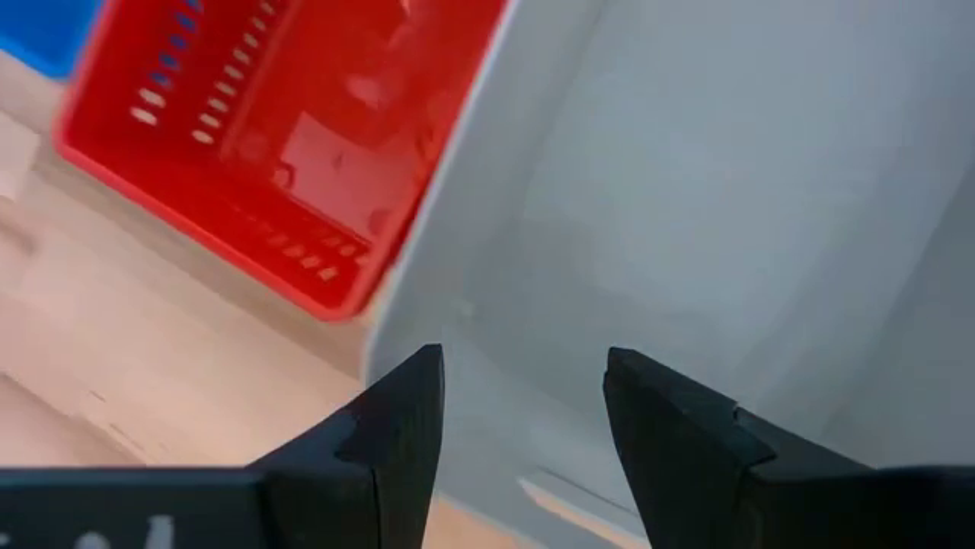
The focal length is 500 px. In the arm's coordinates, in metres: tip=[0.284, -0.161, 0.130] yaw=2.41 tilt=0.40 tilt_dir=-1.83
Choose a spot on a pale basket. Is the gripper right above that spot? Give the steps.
Pale basket: at (716, 214)
Where the gripper would land: (554, 320)
Offset right in the image ≈ 0.065 m
Offset up in the image ≈ 0.044 m
Image right, in the arm's axes = (cos(yaw), sin(yaw)) = (cos(2.41), sin(2.41)) = (-0.744, 0.668)
Image up, in the arm's axes = (-sin(yaw), cos(yaw)) = (-0.668, -0.744)
Move = offset right × image right + offset up × image up = 0.065 × (-0.744, 0.668) + 0.044 × (-0.668, -0.744) = (-0.078, 0.011) m
Goal = tip + move = (0.284, -0.161) + (-0.078, 0.011) = (0.206, -0.150) m
Distance to move = √((-0.078)² + 0.011²) = 0.079 m
Lined up (within 0.02 m)? 0.079 ≥ 0.02, so no
